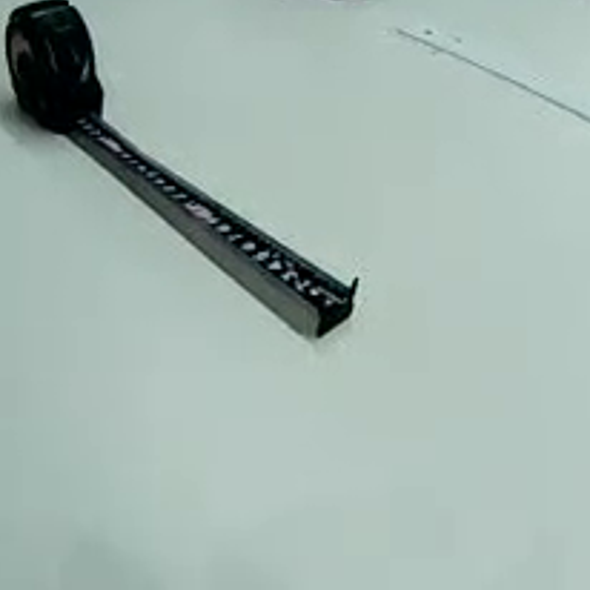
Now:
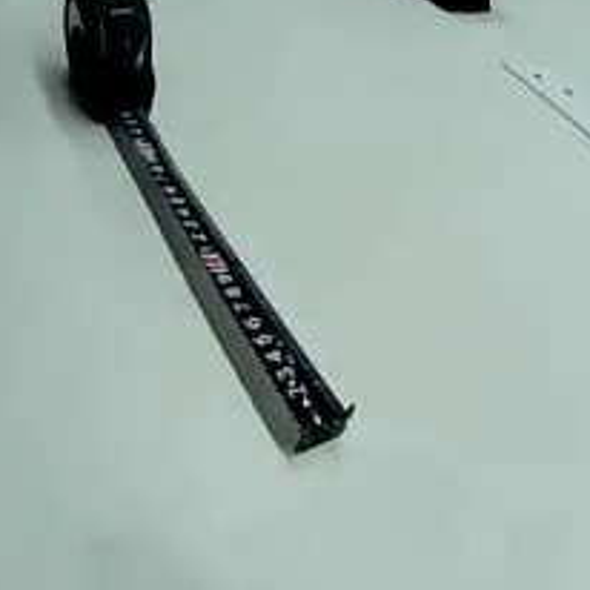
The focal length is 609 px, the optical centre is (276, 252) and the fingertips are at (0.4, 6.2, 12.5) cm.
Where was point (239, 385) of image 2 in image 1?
[249, 297]
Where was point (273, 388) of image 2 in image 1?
[284, 288]
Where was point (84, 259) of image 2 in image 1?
[80, 236]
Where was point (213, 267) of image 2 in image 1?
[200, 215]
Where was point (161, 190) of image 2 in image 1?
[134, 170]
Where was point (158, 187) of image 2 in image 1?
[130, 169]
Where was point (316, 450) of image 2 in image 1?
[330, 333]
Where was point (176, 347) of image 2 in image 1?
[181, 287]
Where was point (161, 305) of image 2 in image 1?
[160, 258]
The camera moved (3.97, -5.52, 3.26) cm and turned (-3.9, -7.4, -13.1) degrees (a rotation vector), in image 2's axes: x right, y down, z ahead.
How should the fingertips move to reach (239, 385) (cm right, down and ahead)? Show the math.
Same point in image 1: (249, 297)
Lens distortion: small
With the camera's turn undone = (249, 297) rotated by (3.9, 7.4, 13.1) degrees = (322, 257)
Disparity in y = 257 − 385 = -128 px
Pixels from centre = 257 − 252 = 5 px
Depth = (focal length × move down − pixels from centre × move ahead) / disparity = (609 × (-5.52) − 5 × 3.26) / (-128) = (-3361.68 − 16.3) / (-128) = -3377.98 / (-128) = 26.4 cm
Right of the camera ≈ -1.7 cm
Down from the camera ≈ 5.9 cm
From the fingertips = (right, down, depth) − fingertips = (-1.7, 5.9, 26.4) − (0.4, 6.2, 12.5) = (-2.1, -0.3, 13.9) cm
Would the fingertips close on that exact spot? no
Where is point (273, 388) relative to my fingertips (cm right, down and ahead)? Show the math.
Same point in image 1: (284, 288)
Lens distortion: small
With the camera's turn undone = (284, 288) rotated by (3.9, 7.4, 13.1) degrees = (359, 257)
Disparity in y = 257 − 388 = -131 px
Pixels from centre = 257 − 252 = 5 px
Depth = (focal length × move down − pixels from centre × move ahead) / disparity = (609 × (-5.52) − 5 × 3.26) / (-131) = (-3361.68 − 16.3) / (-131) = -3377.98 / (-131) = 25.8 cm
Right of the camera = (x − centre x) × depth / focal length = (273 − 276) × 25.8 / 609 = -0.1 cm
Down from the camera = (y − centre y) × depth / focal length = (388 − 252) × 25.8 / 609 = 5.8 cm
From the fingertips = (right, down, depth) − fingertips = (-0.1, 5.8, 25.8) − (0.4, 6.2, 12.5) = (-0.5, -0.4, 13.3) cm
Would the fingertips close on that exact spot? no
